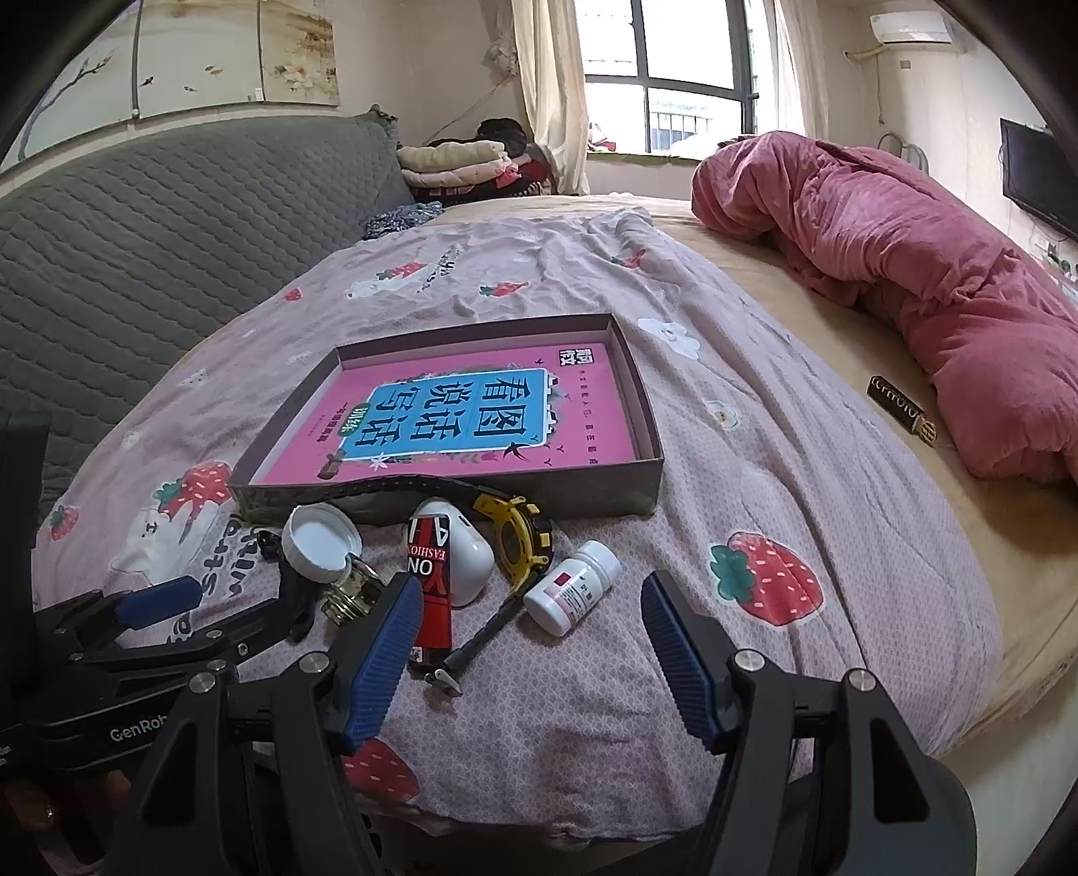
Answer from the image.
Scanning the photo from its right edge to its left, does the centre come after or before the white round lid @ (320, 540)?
before
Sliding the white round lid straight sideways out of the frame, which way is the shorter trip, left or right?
left
